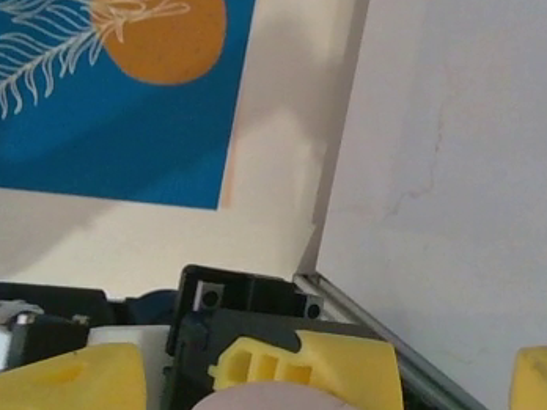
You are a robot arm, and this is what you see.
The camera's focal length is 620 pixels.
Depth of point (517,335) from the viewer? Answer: Somewhere near 477 millimetres.
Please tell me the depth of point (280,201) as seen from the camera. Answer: Roughly 833 millimetres.
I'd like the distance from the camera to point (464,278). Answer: Estimated at 541 millimetres.
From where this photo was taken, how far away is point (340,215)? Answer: Approximately 765 millimetres.
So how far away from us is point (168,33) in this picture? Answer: Approximately 731 millimetres.
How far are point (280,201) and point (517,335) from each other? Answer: 413 millimetres
